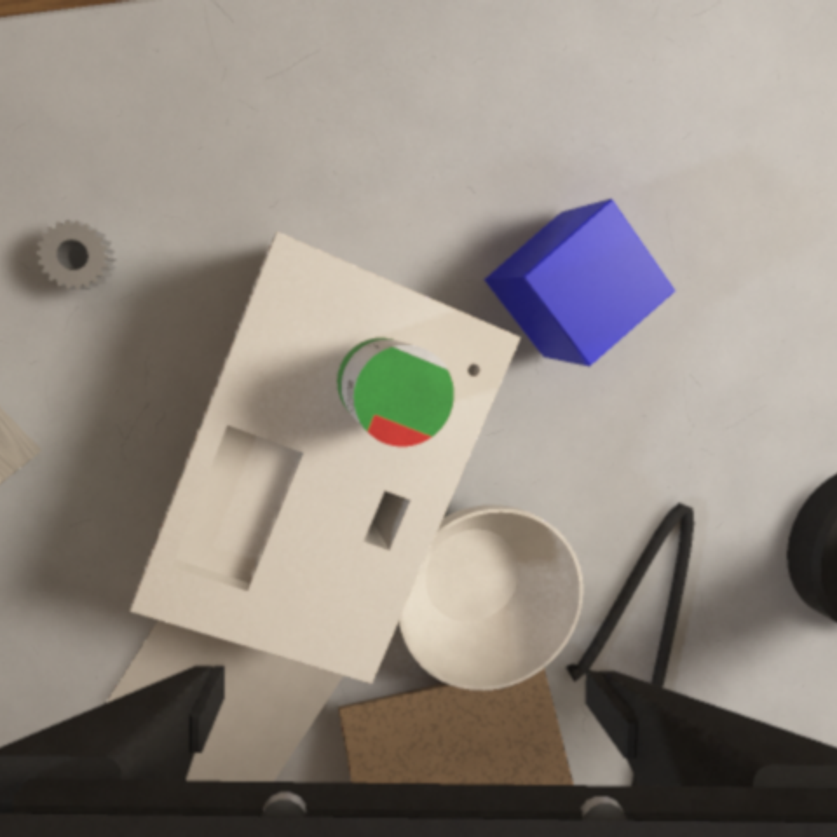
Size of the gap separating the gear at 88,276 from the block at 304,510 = 5.7 cm
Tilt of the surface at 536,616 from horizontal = 51 degrees
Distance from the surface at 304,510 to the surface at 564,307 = 13.3 cm
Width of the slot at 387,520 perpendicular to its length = 1.1 cm
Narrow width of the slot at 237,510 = 3.0 cm
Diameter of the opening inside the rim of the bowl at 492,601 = 8.5 cm
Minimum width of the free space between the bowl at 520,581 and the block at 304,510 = 0.9 cm
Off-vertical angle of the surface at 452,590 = 90 degrees
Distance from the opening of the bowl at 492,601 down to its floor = 3.0 cm
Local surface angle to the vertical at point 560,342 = 1 degree
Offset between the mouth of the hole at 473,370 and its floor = 0.5 cm
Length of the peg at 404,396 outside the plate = 4.0 cm
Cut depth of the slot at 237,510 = 0.9 cm
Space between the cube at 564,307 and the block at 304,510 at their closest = 2.1 cm
